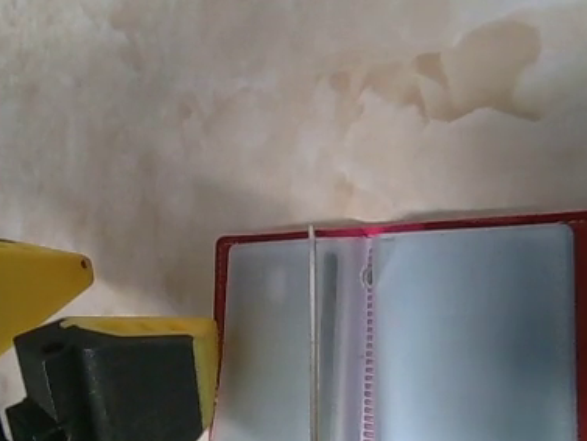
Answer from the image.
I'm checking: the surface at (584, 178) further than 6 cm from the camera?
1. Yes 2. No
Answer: 1
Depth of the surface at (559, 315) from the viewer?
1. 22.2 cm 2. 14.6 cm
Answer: 2
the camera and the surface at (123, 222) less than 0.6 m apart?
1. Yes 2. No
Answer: 1
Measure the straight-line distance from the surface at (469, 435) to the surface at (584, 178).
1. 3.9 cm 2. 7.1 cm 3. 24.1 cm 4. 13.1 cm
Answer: 2
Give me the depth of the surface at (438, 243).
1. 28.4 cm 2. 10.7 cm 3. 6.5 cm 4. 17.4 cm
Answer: 4
